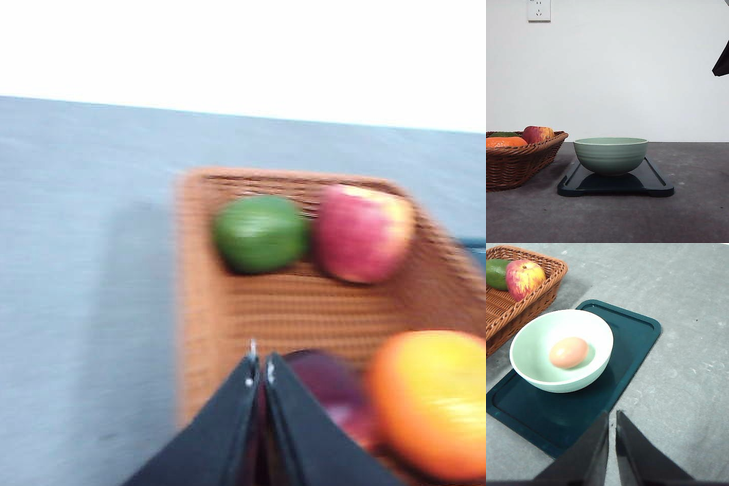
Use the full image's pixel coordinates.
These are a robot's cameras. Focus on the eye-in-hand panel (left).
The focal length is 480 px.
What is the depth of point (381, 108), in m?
0.74
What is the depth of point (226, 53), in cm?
66.7
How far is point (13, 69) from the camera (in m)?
0.64
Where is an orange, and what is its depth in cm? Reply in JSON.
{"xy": [450, 403], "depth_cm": 22.0}
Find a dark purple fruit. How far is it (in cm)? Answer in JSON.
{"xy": [330, 391], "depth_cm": 21.1}
